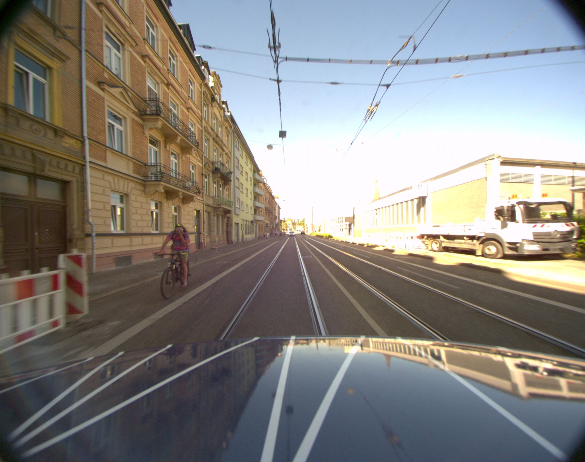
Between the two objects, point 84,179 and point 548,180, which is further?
point 548,180

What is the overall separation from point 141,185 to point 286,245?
16031 millimetres

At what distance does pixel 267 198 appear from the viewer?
6203 cm

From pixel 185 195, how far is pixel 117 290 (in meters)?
8.65

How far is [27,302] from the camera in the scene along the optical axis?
2.80 m

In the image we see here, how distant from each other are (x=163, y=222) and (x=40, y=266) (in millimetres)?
5927

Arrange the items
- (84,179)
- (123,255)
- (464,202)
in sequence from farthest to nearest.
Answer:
(464,202) > (123,255) > (84,179)

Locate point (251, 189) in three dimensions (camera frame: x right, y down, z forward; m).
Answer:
(-7.86, -8.24, 38.63)

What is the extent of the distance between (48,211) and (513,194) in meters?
22.7

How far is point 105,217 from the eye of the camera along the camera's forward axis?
845cm

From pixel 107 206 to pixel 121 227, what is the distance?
1.33 meters

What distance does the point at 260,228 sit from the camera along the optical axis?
1896 inches

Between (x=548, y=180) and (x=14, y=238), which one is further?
(x=548, y=180)

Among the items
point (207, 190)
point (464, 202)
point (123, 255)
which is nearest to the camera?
point (123, 255)

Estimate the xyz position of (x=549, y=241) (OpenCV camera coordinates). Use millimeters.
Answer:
(9981, 331, 8023)

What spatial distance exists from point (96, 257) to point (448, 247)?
16891 millimetres

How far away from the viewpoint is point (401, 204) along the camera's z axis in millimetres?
23621

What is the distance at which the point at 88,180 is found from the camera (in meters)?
7.80

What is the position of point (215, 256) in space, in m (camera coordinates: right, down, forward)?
(-5.30, 1.56, 14.00)

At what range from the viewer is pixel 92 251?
25.4 feet

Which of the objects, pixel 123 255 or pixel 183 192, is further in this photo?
pixel 183 192

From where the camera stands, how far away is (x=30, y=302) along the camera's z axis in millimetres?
2821

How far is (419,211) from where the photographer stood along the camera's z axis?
20.3m
